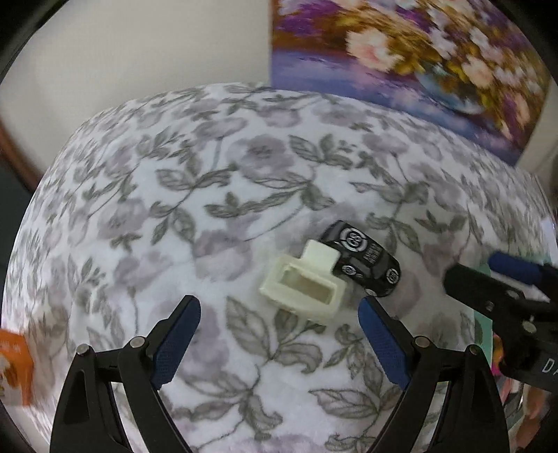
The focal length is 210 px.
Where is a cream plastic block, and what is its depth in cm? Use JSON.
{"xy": [303, 285], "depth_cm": 13.8}
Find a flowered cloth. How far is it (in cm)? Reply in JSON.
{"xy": [175, 194], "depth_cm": 19.7}
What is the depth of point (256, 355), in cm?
13.9
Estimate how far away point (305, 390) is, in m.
0.127
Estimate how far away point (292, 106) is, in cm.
25.9
